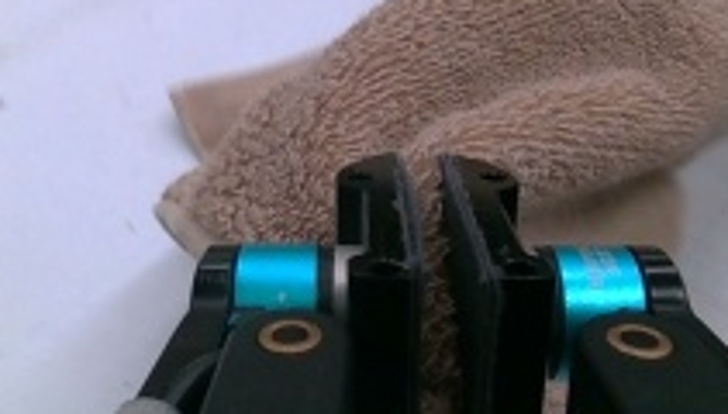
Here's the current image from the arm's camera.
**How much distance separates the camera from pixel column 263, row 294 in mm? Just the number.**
86

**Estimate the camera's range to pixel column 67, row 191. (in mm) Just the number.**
298

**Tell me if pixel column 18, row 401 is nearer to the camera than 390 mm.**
yes

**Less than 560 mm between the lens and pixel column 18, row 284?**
yes

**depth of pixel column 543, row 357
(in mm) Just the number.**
82

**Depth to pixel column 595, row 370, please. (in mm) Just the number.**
70

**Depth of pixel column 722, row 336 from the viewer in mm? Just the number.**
263

